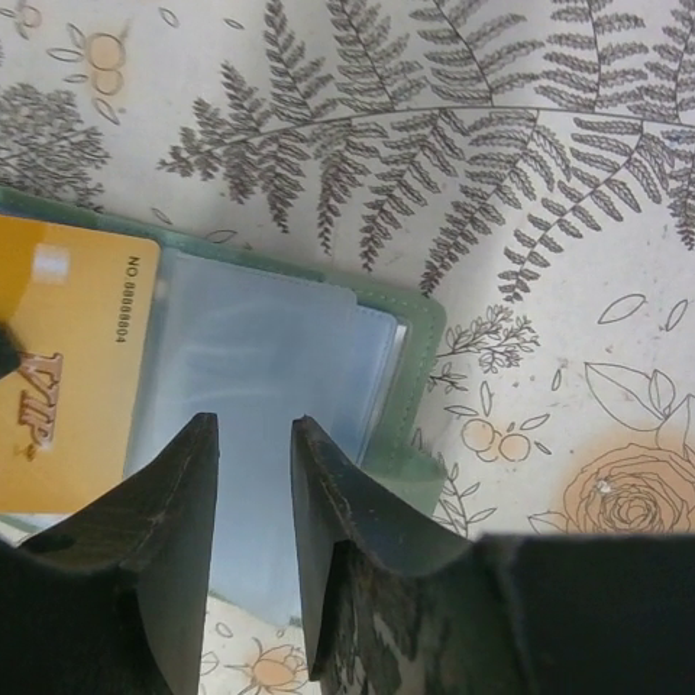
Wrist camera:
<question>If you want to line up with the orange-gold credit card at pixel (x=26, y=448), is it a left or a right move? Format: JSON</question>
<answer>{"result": "left"}</answer>
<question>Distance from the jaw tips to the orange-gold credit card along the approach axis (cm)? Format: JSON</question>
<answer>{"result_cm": 1.0}</answer>
